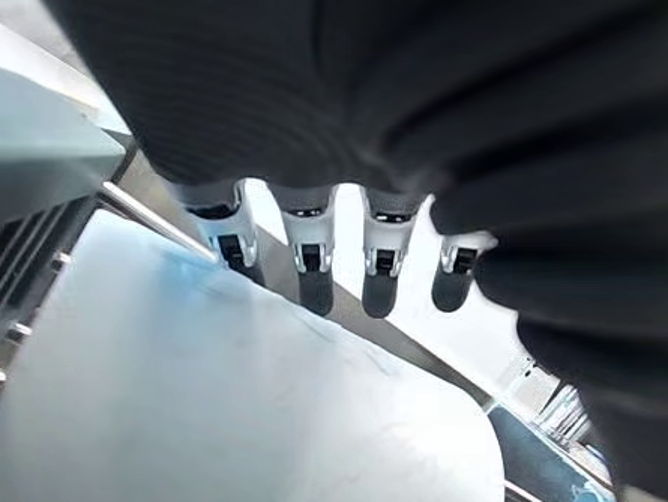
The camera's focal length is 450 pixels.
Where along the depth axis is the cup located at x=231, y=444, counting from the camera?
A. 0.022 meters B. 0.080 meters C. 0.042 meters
B. 0.080 meters
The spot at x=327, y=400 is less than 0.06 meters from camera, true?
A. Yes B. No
B. No
